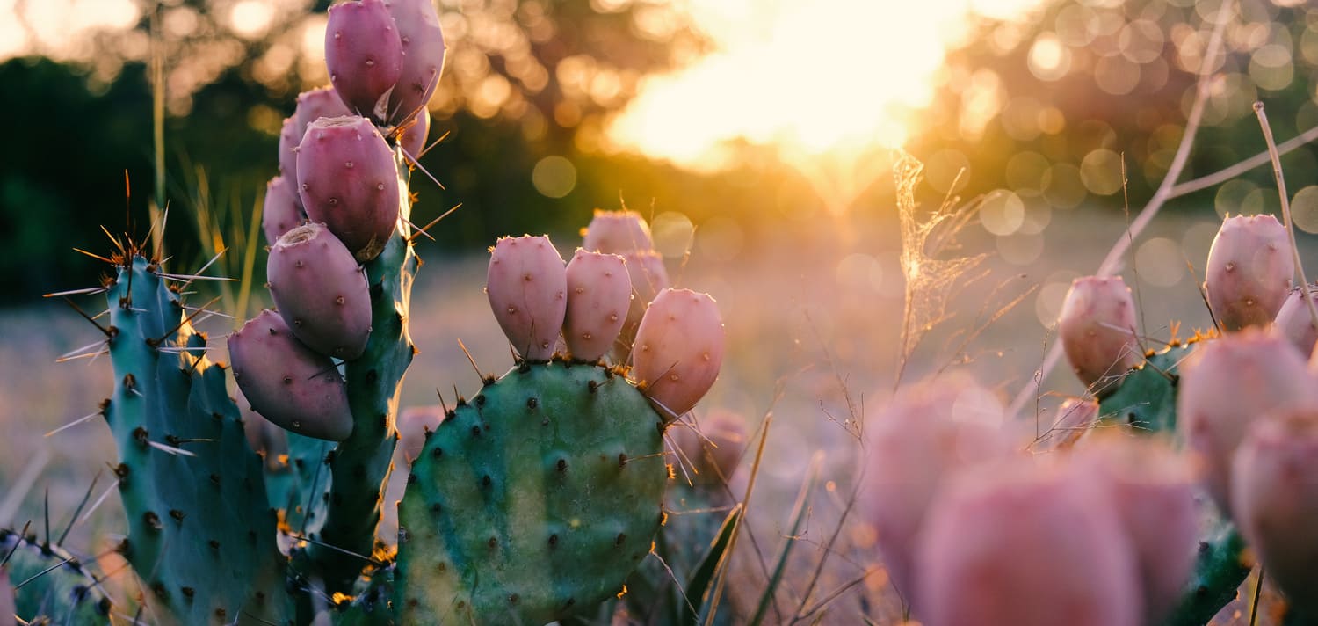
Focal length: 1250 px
lens-to-pale pink cactus fruit at (924, 460) distance (millimetres) ... 317
lens-to-pixel (1234, 366) distance (millimetres) ... 330
lens-to-pixel (1286, 469) distance (millimetres) ... 298
lens-to-pixel (1300, 460) distance (millimetres) ... 296
